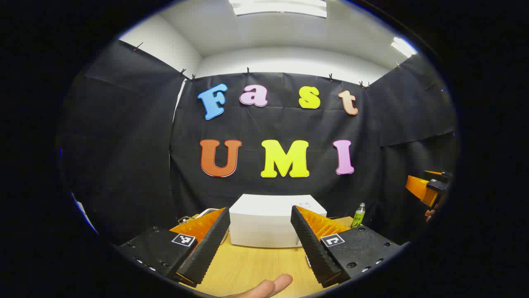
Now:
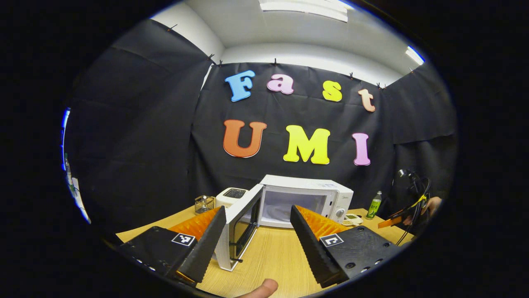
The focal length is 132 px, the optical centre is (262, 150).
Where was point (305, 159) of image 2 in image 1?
[283, 174]
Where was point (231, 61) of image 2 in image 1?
[203, 75]
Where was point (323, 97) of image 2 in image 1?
[300, 105]
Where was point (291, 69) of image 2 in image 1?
[265, 78]
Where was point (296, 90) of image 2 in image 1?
[271, 101]
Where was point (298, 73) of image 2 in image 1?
[272, 82]
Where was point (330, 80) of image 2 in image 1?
[306, 86]
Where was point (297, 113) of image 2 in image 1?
[272, 126]
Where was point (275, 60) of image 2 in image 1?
[248, 69]
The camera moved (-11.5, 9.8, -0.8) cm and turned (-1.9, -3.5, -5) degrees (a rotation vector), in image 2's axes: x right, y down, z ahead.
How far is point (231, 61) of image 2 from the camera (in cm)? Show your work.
In image 1: (203, 75)
Lens distortion: too large to triangulate
Depth: about 102.1 cm
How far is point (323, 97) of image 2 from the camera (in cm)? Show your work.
In image 1: (300, 105)
Lens distortion: too large to triangulate
Depth: about 93.3 cm
